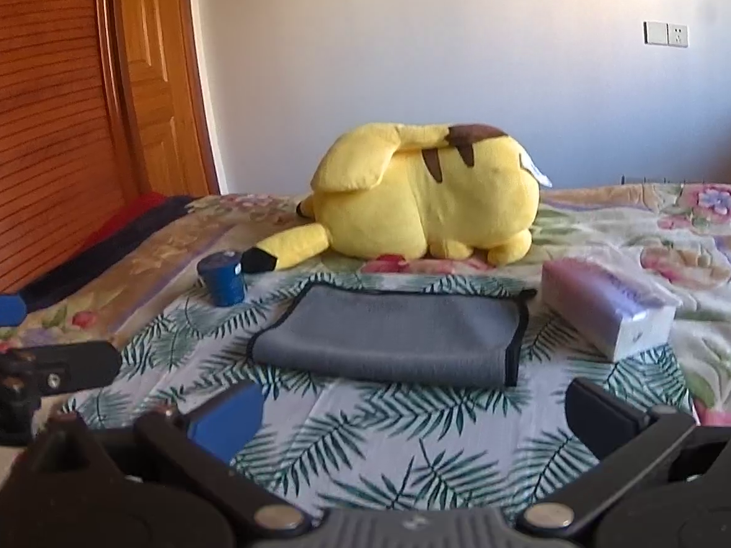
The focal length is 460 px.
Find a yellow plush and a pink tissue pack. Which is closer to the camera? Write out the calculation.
Yellow plush: at (408, 191), depth ≈ 73.5 cm
Pink tissue pack: at (619, 308), depth ≈ 43.7 cm
Comparison: 43.7 < 73.5
Closer to the camera: pink tissue pack
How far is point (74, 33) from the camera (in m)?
0.688
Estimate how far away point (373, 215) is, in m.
0.731
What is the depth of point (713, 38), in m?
1.260
